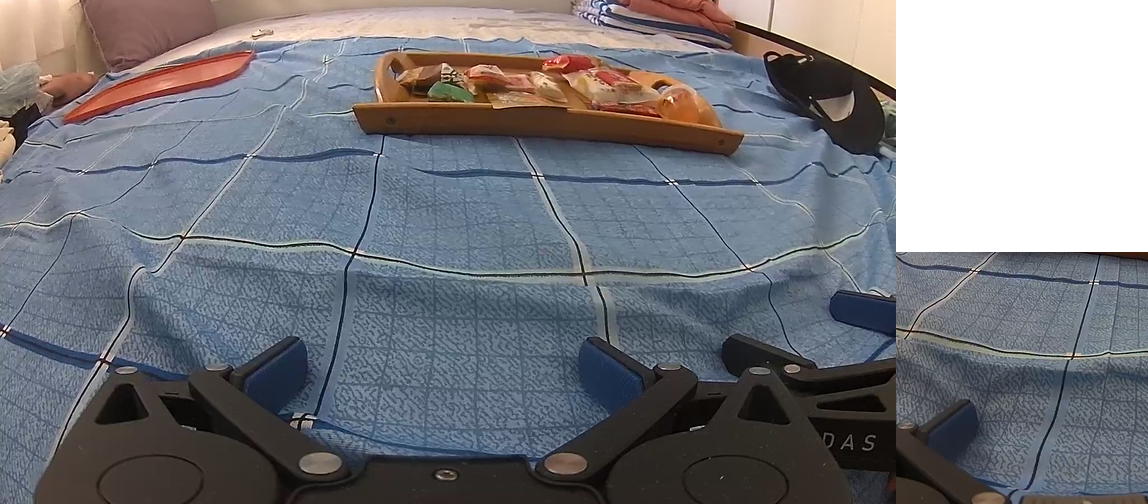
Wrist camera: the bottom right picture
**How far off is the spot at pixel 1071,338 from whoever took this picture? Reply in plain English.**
The distance between the lens and the spot at pixel 1071,338 is 0.198 m.

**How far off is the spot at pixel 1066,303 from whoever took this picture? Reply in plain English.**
The distance between the lens and the spot at pixel 1066,303 is 0.235 m.

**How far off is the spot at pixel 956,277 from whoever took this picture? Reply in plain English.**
The distance between the lens and the spot at pixel 956,277 is 0.277 m.

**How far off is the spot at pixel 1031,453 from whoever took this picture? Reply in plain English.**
The distance between the lens and the spot at pixel 1031,453 is 0.139 m.

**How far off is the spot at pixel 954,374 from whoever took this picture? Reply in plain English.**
The distance between the lens and the spot at pixel 954,374 is 0.175 m.

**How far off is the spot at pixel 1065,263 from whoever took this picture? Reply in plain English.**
The distance between the lens and the spot at pixel 1065,263 is 0.293 m.

